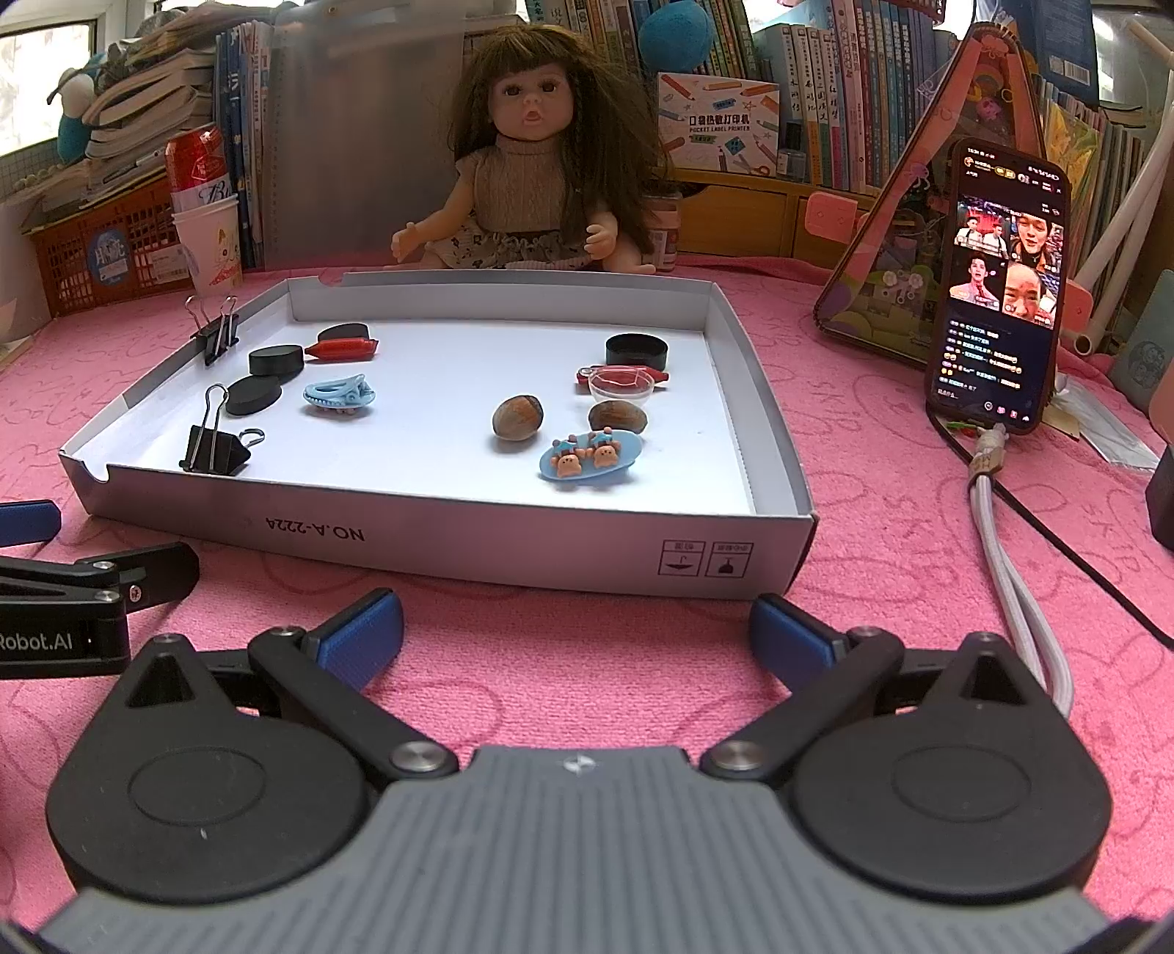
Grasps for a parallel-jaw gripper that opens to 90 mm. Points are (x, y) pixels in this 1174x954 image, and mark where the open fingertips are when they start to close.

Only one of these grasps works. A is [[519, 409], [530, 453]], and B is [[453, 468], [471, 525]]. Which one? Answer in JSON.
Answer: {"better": "A", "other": "misses"}

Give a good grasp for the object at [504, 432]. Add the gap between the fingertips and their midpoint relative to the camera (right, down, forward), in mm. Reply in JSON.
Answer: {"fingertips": [[477, 421], [564, 439]], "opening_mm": 41, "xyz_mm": [-27, -16, 234]}

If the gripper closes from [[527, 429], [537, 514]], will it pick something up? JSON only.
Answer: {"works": false, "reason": "slips"}

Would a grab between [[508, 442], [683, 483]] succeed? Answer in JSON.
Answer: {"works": false, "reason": "blocked"}

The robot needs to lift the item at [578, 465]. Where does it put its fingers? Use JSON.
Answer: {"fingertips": [[584, 423], [602, 517]]}

